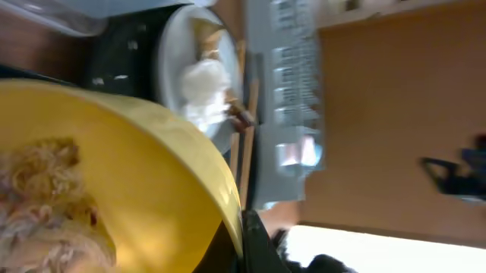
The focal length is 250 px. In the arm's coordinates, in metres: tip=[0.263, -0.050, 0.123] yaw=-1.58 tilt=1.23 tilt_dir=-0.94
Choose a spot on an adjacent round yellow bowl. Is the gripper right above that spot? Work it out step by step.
Adjacent round yellow bowl: at (157, 178)
Going straight down, the gripper lands at: (79, 206)
Error right in the image ≈ 0.016 m
Error up in the image ≈ 0.016 m
Image right, in the arm's axes = (cos(yaw), sin(yaw)) = (cos(-1.58), sin(-1.58)) = (-0.009, -1.000)
Image up, in the arm's axes = (-sin(yaw), cos(yaw)) = (1.000, -0.009)
Move = error right · image right + error up · image up = 0.016 · (-0.009, -1.000) + 0.016 · (1.000, -0.009) = (0.016, -0.016) m
New position = tip + move = (0.263, -0.050) + (0.016, -0.016) = (0.279, -0.066) m
Distance to move = √(0.016² + (-0.016)²) = 0.023 m
Lined up (within 0.02 m)? 0.023 ≥ 0.02, so no
